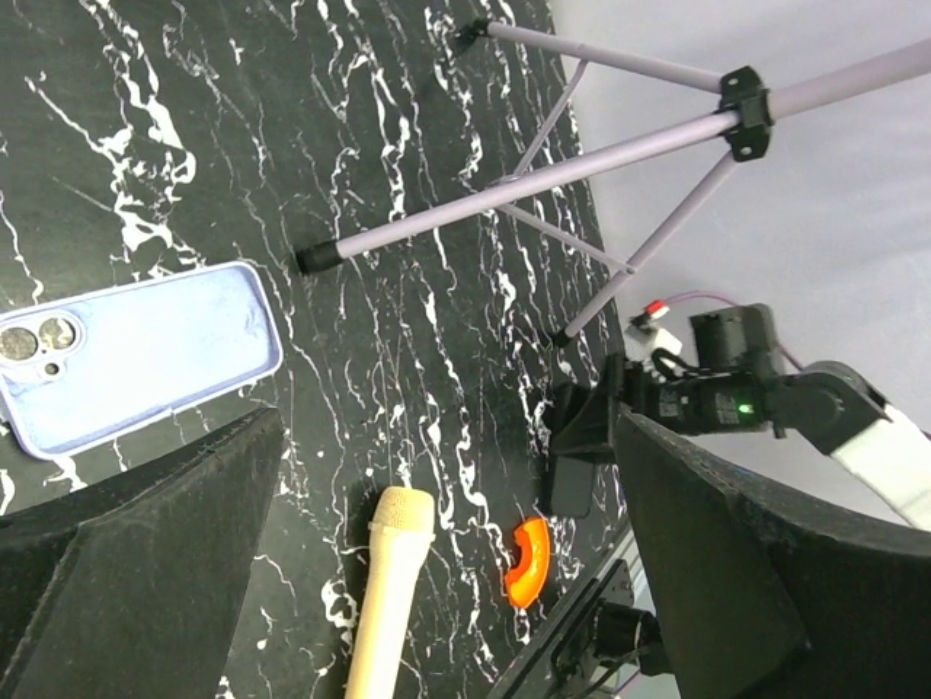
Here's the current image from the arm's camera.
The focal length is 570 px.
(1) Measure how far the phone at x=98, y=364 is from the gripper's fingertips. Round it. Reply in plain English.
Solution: The phone at x=98, y=364 lies roughly 24 cm from the fingertips.
